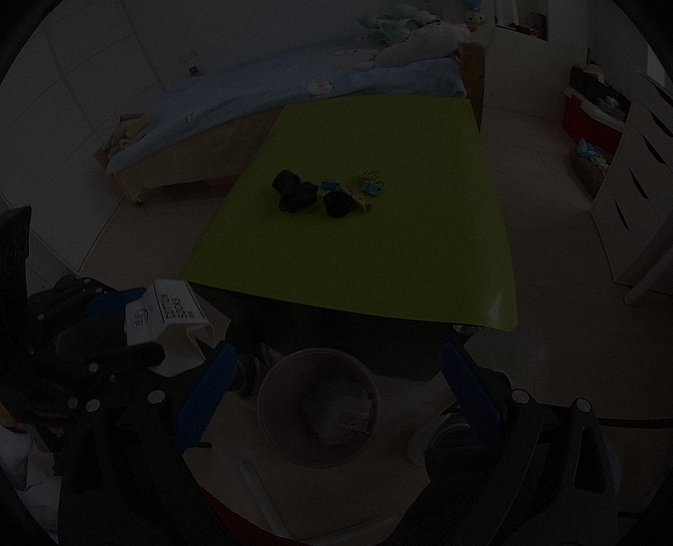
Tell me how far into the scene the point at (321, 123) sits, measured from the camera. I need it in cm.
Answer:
50.1
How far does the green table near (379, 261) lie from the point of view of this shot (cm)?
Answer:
28.4
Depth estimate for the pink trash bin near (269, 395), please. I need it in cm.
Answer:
41.2
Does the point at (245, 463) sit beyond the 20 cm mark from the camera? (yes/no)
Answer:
Yes.
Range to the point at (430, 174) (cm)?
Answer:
34.8
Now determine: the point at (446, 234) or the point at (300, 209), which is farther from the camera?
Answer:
point at (300, 209)
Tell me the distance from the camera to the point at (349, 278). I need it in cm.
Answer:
27.9
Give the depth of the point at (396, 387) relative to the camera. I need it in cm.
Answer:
54.3
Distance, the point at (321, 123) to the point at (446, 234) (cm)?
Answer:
39.1
